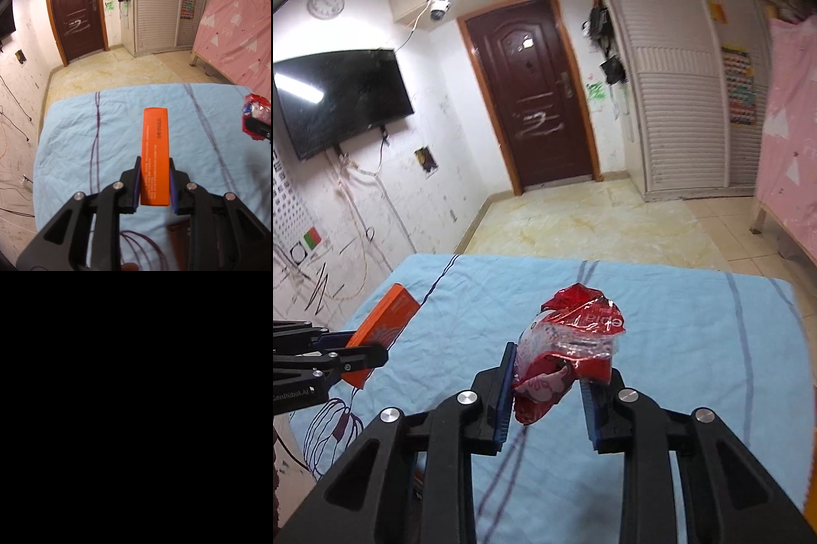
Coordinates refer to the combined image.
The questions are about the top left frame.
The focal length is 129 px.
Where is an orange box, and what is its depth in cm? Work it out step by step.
Pixel: (155, 146)
Opposite edges: (141, 156), (169, 156)
Size in the image = 169 - 141 = 28 px
True size: about 2.3 cm
Depth = focal length * true size / size in the image = 129 * 2.3 / 28 = 10.6 cm
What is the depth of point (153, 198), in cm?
9.1
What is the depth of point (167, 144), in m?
0.11
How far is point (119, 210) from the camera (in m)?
0.07
